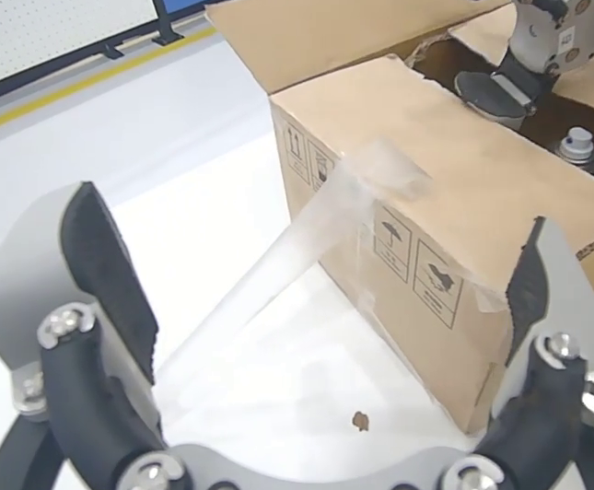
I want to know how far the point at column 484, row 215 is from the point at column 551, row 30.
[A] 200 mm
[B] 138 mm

[B] 138 mm

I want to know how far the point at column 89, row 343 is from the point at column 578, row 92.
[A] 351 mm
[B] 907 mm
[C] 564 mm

[A] 351 mm

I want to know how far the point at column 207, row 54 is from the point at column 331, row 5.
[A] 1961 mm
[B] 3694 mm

[A] 1961 mm

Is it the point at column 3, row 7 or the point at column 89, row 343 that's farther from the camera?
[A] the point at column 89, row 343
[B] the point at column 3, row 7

[B] the point at column 3, row 7

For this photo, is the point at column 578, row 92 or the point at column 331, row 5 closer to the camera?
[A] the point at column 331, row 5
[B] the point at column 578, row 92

[B] the point at column 578, row 92

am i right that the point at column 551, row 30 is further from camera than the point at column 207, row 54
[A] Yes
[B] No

[B] No

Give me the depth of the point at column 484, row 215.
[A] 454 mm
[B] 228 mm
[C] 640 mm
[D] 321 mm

[B] 228 mm

